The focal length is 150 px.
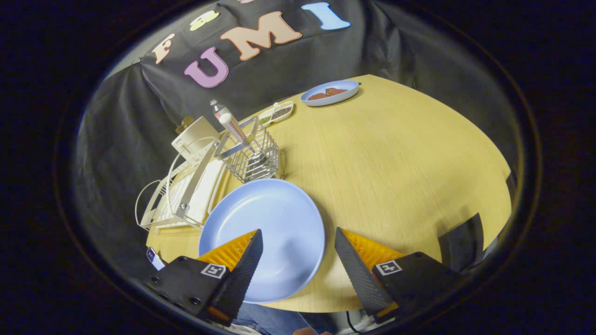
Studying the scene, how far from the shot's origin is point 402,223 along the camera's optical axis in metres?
0.131

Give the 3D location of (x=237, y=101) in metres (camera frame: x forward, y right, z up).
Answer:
(0.777, -0.396, 0.504)

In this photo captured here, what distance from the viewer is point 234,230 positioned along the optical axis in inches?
8.24

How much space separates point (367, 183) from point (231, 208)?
8.63 inches

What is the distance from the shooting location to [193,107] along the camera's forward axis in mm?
729

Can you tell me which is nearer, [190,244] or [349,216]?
[349,216]

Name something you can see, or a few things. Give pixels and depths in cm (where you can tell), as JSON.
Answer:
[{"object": "tabletop", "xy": [396, 163], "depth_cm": 18.6}, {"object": "plate", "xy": [274, 218], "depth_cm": 19.7}, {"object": "basket", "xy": [253, 156]}]

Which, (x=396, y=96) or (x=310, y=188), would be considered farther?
(x=396, y=96)

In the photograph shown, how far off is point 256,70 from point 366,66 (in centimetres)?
57.7

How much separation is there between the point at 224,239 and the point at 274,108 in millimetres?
527

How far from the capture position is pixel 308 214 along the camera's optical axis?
6.83 inches

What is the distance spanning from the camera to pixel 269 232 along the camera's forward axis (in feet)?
0.612

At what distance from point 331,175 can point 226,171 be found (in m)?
0.270

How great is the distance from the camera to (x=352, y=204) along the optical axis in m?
0.175

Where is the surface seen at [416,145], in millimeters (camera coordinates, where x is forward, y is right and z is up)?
(189, 182, 50)

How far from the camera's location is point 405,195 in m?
0.150

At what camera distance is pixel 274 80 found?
0.680m

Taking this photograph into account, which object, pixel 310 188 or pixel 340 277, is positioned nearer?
pixel 340 277
